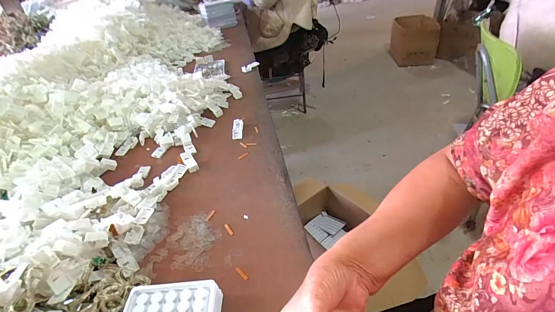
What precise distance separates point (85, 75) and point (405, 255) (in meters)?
0.90

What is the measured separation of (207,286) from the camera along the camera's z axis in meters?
0.33

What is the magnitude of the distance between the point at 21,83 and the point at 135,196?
0.46 metres

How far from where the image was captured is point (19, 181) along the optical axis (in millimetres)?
466

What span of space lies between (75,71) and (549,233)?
100.2 centimetres

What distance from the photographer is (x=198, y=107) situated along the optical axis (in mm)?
656

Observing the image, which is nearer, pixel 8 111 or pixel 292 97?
pixel 8 111

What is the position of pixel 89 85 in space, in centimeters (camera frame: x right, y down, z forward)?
(-43.5, -16.3, 68.2)

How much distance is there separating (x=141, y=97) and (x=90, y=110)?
105 millimetres

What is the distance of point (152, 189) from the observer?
49.2cm

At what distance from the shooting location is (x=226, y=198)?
46.6 cm

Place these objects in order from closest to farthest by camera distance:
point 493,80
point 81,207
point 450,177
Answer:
1. point 450,177
2. point 81,207
3. point 493,80

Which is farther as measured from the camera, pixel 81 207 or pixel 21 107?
pixel 21 107

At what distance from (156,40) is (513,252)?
3.550ft

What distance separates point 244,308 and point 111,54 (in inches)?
33.82

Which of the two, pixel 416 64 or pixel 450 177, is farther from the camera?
pixel 416 64

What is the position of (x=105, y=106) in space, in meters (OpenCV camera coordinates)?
(-0.367, -0.107, 0.630)

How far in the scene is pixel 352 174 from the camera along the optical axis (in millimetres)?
1553

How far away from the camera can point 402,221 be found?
0.31 m

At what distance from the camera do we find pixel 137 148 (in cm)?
60.7

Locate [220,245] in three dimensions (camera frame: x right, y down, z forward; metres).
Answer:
(-0.077, 0.121, 0.400)

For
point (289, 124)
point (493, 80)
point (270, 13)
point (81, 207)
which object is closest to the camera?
point (81, 207)

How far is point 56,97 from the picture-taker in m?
0.62
